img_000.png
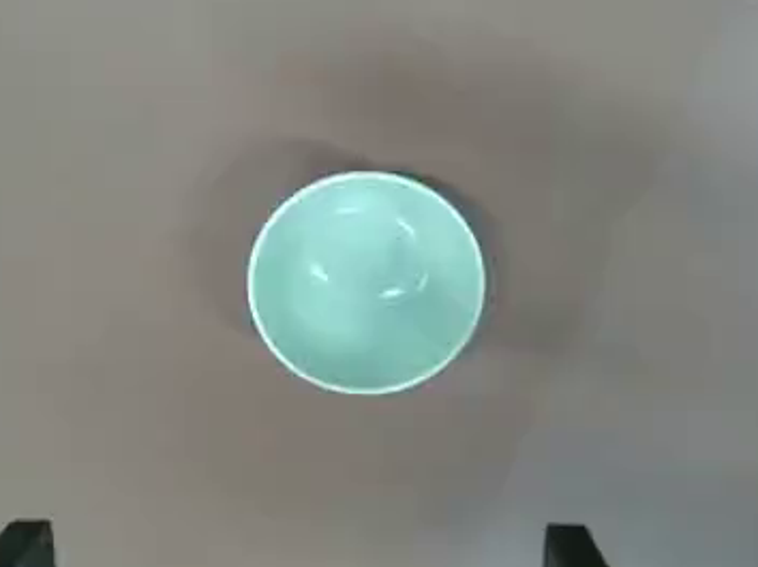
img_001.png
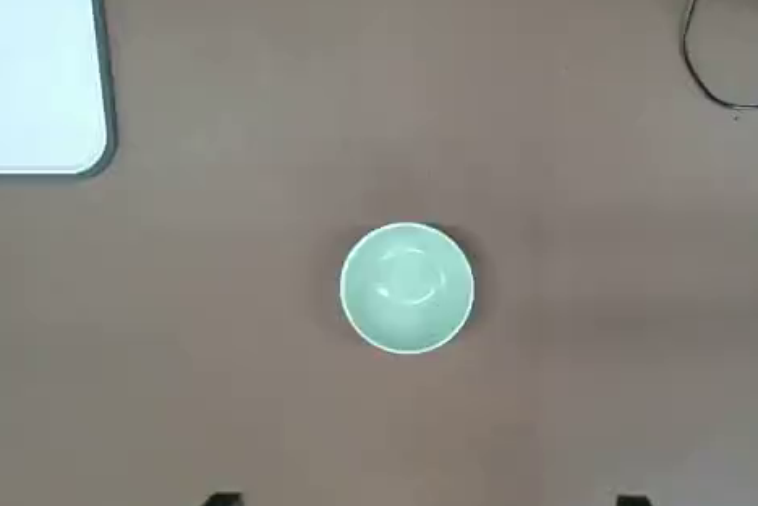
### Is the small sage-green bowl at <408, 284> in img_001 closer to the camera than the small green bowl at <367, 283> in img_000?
No.

